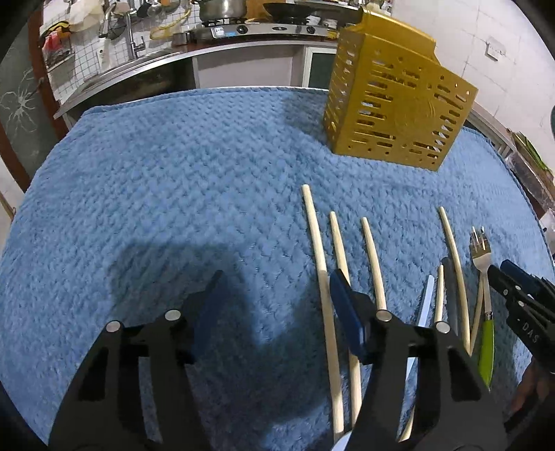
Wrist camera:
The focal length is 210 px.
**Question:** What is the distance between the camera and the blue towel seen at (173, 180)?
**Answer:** The blue towel seen at (173, 180) sits about 17.7 cm away.

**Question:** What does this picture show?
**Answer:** A table covered with a blue cloth holds several loose sticks, a fork and other slim utensils, and a yellow basket, with a sink and a stove behind and dark gripper parts in front.

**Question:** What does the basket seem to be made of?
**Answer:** It seems to be made of plastic.

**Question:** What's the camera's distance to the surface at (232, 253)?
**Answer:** The camera is 14.1 cm from the surface at (232, 253).

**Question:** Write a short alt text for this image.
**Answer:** Loose sticks and utensils lie on a blue-covered table near a yellow basket.

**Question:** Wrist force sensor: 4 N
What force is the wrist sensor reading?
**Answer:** 4 N

